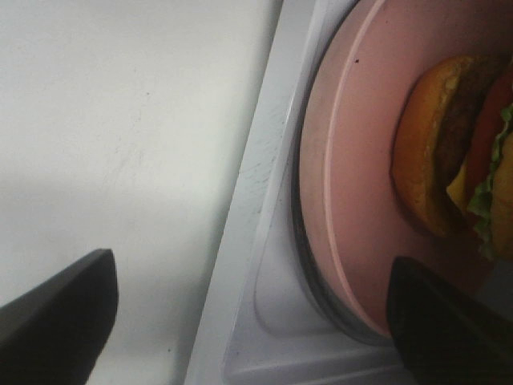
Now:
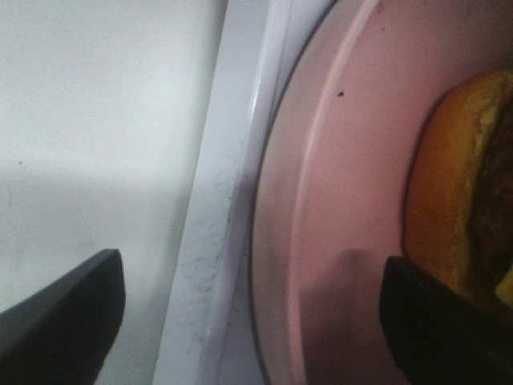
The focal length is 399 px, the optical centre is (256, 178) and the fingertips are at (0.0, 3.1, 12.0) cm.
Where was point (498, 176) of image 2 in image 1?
[453, 119]
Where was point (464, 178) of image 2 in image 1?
[433, 121]
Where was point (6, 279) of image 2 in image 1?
[132, 170]
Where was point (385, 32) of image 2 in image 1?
[388, 24]
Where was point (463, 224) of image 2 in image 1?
[430, 152]
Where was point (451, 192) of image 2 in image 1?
[424, 129]
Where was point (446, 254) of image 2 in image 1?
[418, 172]
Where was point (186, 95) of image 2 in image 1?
[248, 60]
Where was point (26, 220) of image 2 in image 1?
[148, 131]
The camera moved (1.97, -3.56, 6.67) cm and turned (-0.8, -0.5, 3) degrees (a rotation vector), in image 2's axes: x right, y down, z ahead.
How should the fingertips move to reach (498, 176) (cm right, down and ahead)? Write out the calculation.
Same point in image 1: (453, 119)
Lens distortion: small
Corrected for the turn = (453, 119) rotated by (0.8, 0.5, -3) degrees = (454, 103)
Disparity in y = 103 - 176 = -73 px
Pixels from centre = 103 - 178 = -75 px
Depth = (focal length × move down - pixels from centre × move ahead) / disparity = (399 × (-3.56) - (-75) × 6.67) / (-73) = (-1420.44 - (-500.25)) / (-73) = -920.19 / (-73) = 12.6 cm
Right of the camera = (x - centre x) × depth / focal length = (498 - 256) × 12.6 / 399 = 7.6 cm
Down from the camera = (y - centre y) × depth / focal length = (176 - 178) × 12.6 / 399 = -0.1 cm
Offset = (right, down, depth) - fingertips = (7.6, -0.1, 12.6) - (0.0, 3.1, 12.0) = (7.6, -3.2, 0.6) cm
If I closed now, would that point be between the fingertips? no
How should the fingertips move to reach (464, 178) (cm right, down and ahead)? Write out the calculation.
Same point in image 1: (433, 121)
Lens distortion: small
Corrected for the turn = (433, 121) rotated by (0.8, 0.5, -3) degrees = (434, 106)
Disparity in y = 106 - 178 = -72 px
Pixels from centre = 106 - 178 = -72 px
Depth = (focal length × move down - pixels from centre × move ahead) / disparity = (399 × (-3.56) - (-72) × 6.67) / (-72) = (-1420.44 - (-480.24)) / (-72) = -940.2 / (-72) = 13.1 cm
Right of the camera = (x - centre x) × depth / focal length = (464 - 256) × 13.1 / 399 = 6.8 cm
Down from the camera = (y - centre y) × depth / focal length = (178 - 178) × 13.1 / 399 = 0.0 cm
Offset = (right, down, depth) - fingertips = (6.8, 0.0, 13.1) - (0.0, 3.1, 12.0) = (6.8, -3.1, 1.1) cm
If I closed now, would that point be between the fingertips? no
